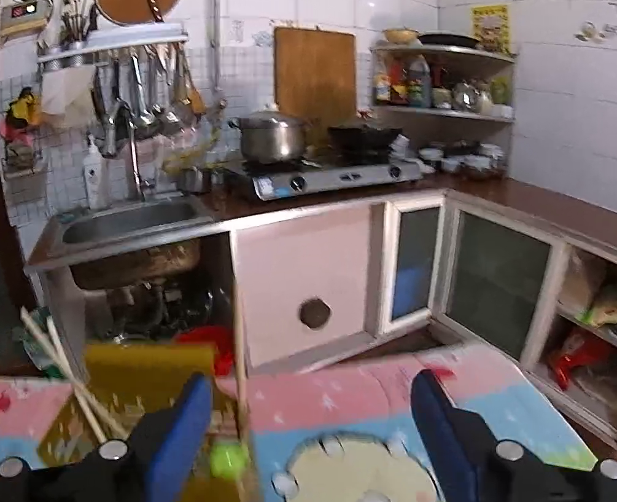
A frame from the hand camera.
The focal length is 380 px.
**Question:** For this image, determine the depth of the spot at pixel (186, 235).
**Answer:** 1012 mm

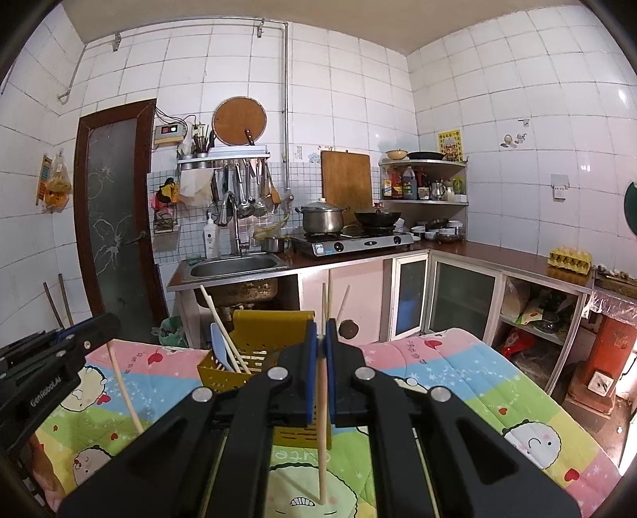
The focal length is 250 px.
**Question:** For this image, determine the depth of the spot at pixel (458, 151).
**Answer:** 1686 mm

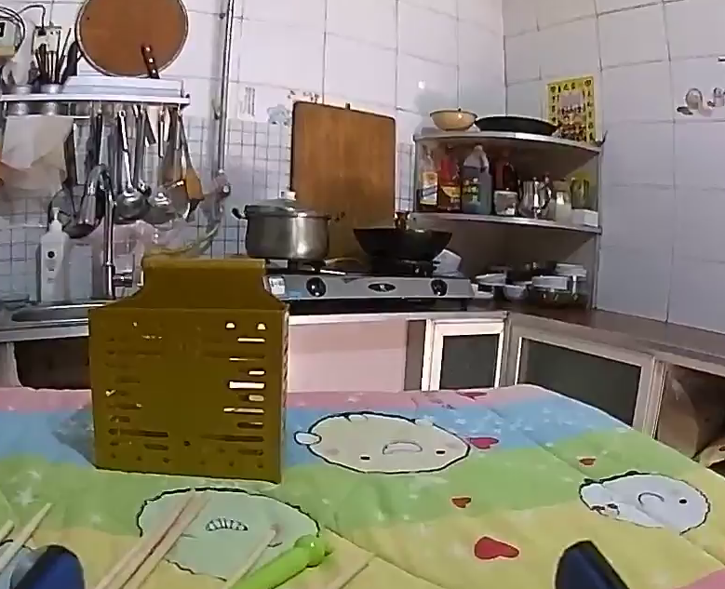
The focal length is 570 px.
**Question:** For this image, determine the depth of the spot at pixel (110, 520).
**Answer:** 316 mm

